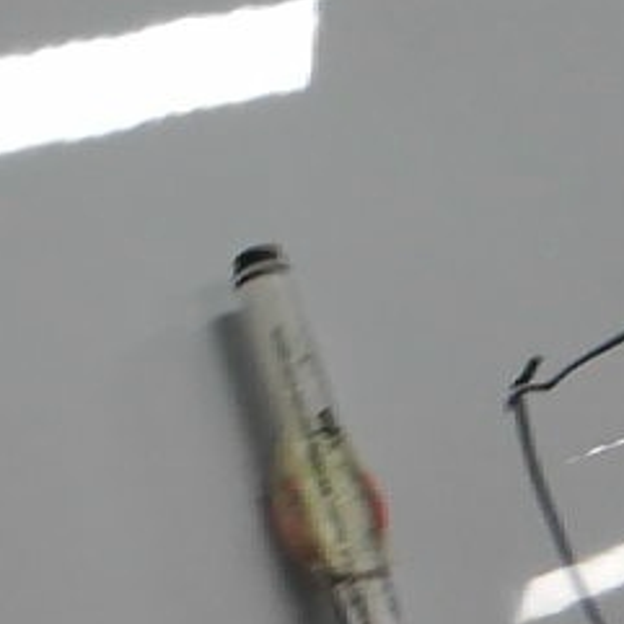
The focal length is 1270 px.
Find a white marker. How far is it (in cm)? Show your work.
Position in the image: (327, 501)
Edges: (276, 525), (377, 484)
Span in pixels = sqrt((377 - 276)^2 + (525 - 484)^2) = 109 px
Real span ≈ 2.8 cm
Distance from the camera = focal length * real span / span in pixels = 1270 * 2.8 / 109 = 32.6 cm
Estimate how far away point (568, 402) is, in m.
0.38
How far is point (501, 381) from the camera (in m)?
0.37
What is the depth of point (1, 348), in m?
0.33
